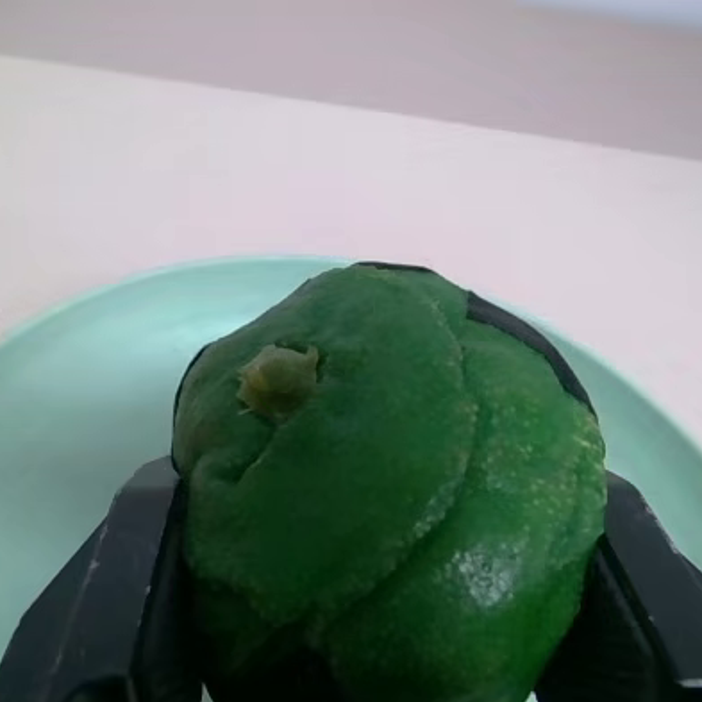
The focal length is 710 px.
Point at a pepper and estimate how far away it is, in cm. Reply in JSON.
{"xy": [388, 449], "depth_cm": 6.3}
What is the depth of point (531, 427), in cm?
6.7
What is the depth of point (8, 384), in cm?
17.7
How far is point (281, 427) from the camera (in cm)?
7.0
